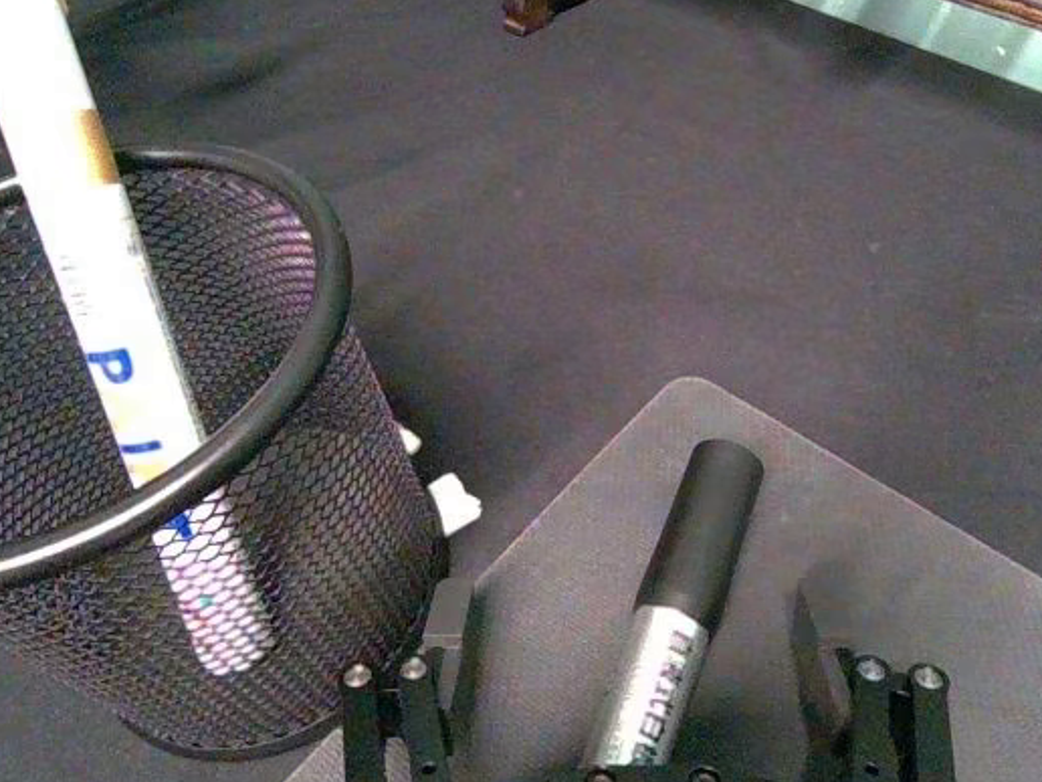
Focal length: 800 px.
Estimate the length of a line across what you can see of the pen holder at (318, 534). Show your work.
True size ≈ 12.4 cm
Edge pixels: (201, 150), (201, 754)
Size in pixels = 754 − 150 = 604 px
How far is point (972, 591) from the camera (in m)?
0.189
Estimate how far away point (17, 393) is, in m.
0.155
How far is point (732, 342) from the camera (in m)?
0.242
